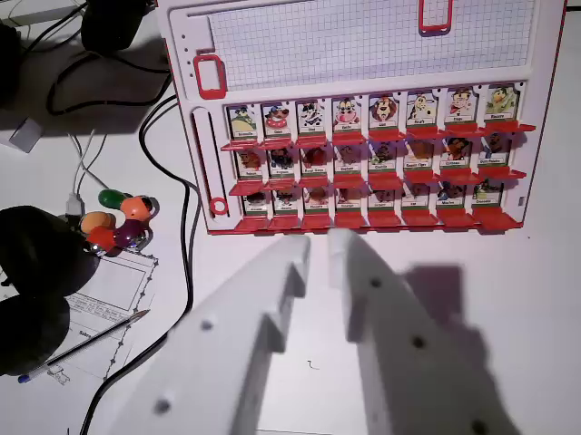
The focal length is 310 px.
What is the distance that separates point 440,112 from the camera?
0.266 metres

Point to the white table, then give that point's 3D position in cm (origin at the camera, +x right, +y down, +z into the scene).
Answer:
(508,307), at (18.9, 8.9, 27.5)

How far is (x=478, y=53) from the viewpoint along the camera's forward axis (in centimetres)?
24.2

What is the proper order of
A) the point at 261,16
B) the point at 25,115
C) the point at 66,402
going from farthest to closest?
the point at 25,115 > the point at 66,402 > the point at 261,16

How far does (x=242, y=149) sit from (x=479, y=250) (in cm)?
23.9

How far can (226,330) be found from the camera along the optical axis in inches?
2.51

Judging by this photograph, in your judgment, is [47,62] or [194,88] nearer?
[194,88]

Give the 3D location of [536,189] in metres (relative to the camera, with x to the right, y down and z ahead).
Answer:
(0.239, -0.016, 0.307)

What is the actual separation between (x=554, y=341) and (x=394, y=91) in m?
0.248

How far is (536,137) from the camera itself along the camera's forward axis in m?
0.259

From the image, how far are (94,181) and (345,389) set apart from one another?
36.6cm

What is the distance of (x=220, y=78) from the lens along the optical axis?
10.69 inches

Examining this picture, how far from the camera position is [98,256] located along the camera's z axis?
35.2 cm

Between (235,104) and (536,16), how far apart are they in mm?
239

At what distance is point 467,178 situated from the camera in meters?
0.277

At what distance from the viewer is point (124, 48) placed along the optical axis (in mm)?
452

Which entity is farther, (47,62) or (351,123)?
(47,62)

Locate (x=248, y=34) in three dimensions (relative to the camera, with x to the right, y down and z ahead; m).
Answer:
(-0.035, -0.139, 0.255)

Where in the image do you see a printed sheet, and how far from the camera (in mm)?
(114, 294), 332 mm
